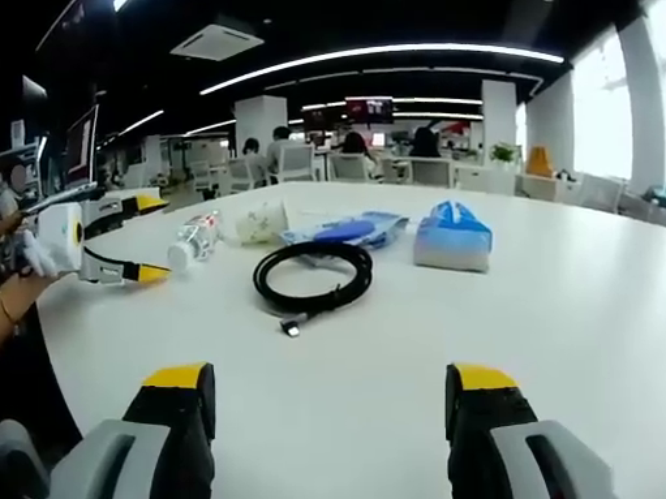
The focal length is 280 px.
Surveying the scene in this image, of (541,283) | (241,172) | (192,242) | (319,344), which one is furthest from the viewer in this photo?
(241,172)

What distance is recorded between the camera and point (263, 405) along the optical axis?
0.153 metres

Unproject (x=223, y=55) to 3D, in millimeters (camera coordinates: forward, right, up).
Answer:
(2924, -1501, 2723)

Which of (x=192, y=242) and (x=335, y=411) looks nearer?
(x=335, y=411)

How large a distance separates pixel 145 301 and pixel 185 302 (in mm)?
59

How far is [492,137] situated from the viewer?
387.8 cm

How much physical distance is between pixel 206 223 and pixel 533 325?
0.460m

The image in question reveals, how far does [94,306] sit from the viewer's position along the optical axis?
0.242 meters

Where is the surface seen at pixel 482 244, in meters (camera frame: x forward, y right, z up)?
(0.311, 0.189, 0.006)

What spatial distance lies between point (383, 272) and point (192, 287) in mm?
239

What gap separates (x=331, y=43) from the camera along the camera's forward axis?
3.264m

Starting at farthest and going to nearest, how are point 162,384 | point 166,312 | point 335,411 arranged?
point 166,312, point 335,411, point 162,384

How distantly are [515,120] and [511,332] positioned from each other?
16.570ft

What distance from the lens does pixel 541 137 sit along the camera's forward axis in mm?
3326

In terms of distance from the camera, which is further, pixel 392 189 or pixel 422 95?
pixel 422 95

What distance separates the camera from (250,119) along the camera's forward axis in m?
4.299

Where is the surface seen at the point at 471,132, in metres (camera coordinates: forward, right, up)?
(4.363, 2.611, 2.173)

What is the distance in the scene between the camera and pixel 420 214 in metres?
0.629

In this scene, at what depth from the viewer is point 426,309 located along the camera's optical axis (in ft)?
0.845

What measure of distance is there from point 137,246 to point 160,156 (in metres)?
5.349

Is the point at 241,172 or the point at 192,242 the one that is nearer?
the point at 192,242

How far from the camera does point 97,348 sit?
6.97 inches

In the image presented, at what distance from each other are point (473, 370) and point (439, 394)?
84mm
